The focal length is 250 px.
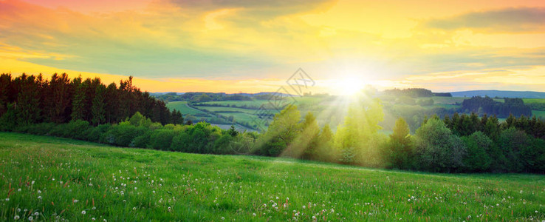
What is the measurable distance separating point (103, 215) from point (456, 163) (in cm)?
7101

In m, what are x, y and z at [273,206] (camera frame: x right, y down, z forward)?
(0.03, 2.39, 6.34)

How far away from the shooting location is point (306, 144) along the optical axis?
67.7 metres

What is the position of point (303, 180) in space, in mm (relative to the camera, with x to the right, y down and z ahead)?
(1557, 3507, 12812)

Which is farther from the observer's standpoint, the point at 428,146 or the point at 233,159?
the point at 428,146

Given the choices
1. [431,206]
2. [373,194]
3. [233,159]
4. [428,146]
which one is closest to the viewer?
[431,206]

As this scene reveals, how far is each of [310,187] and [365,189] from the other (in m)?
2.38

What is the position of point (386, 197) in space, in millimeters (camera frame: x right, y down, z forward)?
(4170, 3144, 9219)

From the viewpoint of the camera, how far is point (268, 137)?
69.1 m

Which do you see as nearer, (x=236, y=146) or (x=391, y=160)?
(x=391, y=160)

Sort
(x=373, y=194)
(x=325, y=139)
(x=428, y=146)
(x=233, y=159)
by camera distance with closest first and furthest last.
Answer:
(x=373, y=194) → (x=233, y=159) → (x=428, y=146) → (x=325, y=139)

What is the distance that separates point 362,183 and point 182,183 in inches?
333

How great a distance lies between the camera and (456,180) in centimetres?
2247

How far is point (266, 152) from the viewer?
7025 cm

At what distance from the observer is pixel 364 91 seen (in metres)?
75.0

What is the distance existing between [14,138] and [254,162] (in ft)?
215

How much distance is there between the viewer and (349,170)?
23.2 metres

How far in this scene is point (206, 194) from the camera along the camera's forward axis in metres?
7.69

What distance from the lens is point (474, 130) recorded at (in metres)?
76.7

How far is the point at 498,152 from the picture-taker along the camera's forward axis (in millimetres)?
66938

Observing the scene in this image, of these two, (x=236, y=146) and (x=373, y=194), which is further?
(x=236, y=146)

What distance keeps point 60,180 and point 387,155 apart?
62135 millimetres

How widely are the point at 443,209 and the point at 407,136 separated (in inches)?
2365
